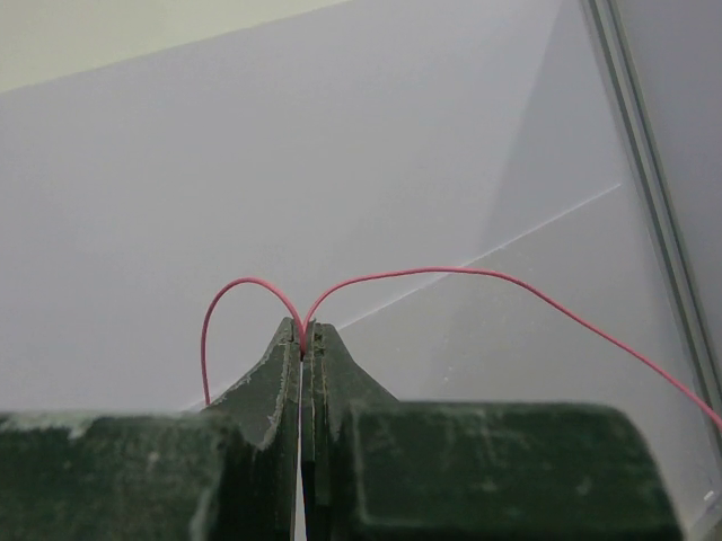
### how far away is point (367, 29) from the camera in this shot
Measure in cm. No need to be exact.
It's roughly 56 cm from the lens.

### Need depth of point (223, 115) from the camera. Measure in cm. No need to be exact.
It's 48 cm away.

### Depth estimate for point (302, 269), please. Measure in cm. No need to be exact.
The depth is 53 cm.

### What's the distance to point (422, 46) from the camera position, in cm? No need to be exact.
It's 60 cm away.

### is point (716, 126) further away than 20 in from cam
yes

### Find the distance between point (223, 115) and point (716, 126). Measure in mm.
Estimated: 670 mm.

